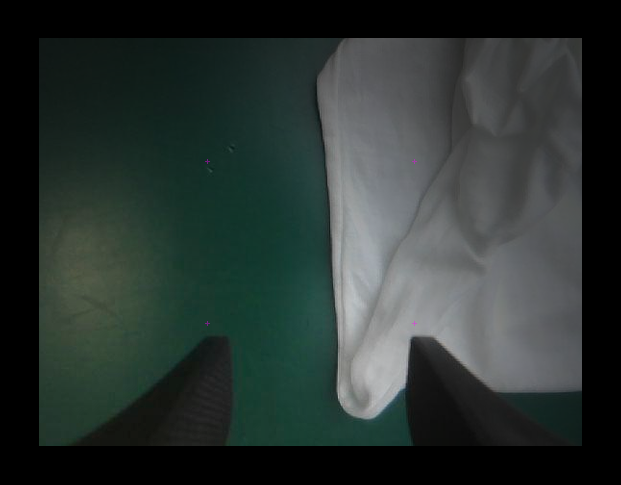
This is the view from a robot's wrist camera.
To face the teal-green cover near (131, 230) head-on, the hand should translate 8.6 cm left and 0.0 cm up.
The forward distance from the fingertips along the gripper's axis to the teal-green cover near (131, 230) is 10.7 cm.
